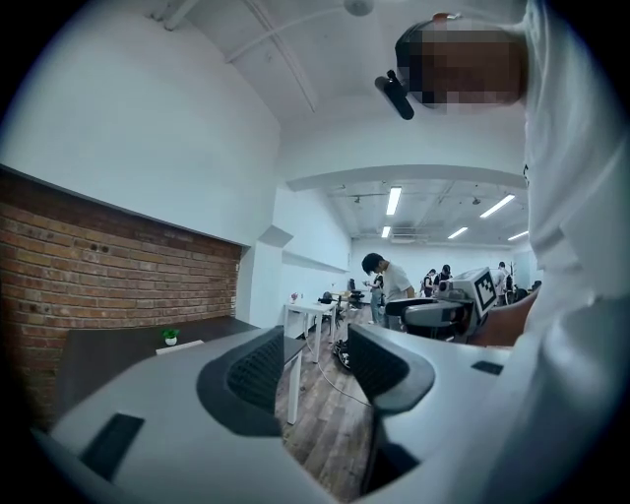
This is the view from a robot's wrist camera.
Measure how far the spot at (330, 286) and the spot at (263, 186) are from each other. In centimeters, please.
322.1 cm
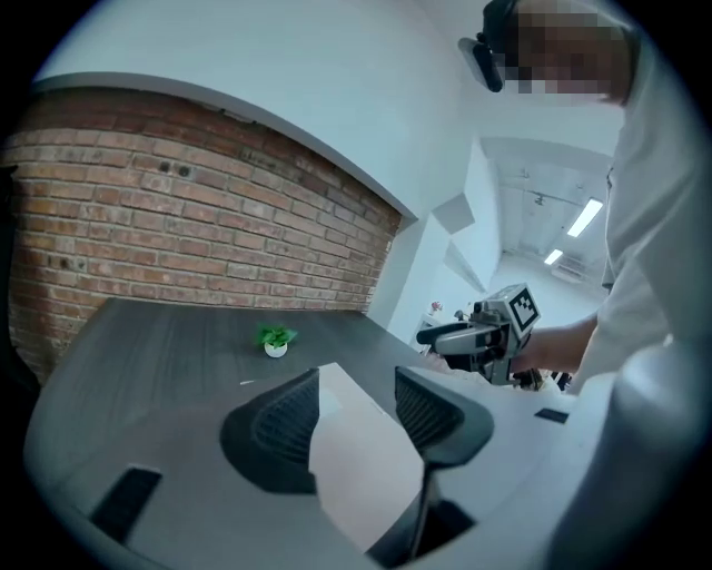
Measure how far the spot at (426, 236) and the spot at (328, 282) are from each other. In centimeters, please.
62.8 cm
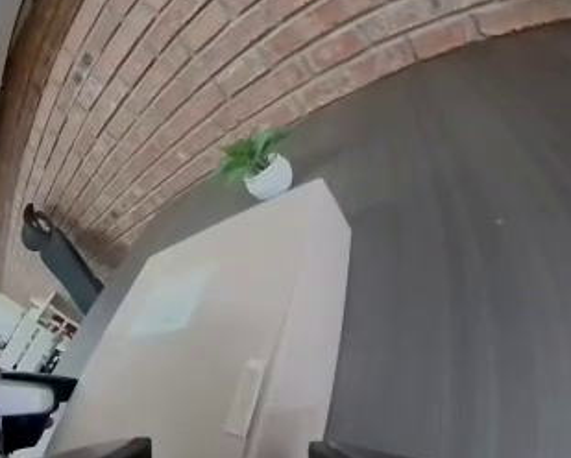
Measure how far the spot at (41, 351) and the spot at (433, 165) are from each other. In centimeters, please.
202.9 cm
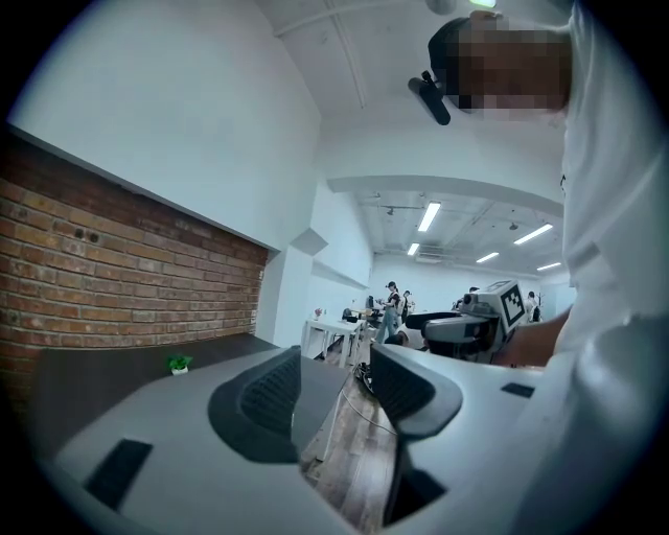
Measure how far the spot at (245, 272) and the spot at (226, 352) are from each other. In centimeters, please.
54.4 cm
